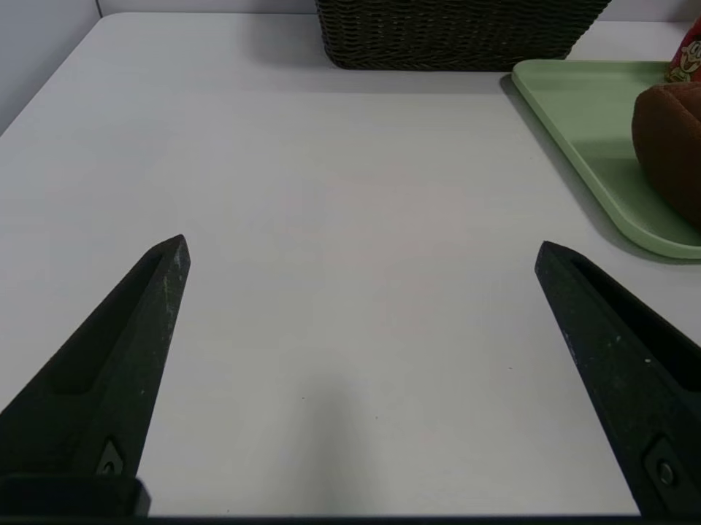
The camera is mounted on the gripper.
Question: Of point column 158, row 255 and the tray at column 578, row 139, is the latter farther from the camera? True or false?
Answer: True.

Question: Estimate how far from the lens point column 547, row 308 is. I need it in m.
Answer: 0.254 meters.

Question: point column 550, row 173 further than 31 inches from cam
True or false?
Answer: False.

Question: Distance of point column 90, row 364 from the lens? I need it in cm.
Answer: 7.8 centimeters.

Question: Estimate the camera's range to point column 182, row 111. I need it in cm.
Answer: 37.9 centimeters.

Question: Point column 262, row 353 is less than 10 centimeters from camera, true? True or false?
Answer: False.

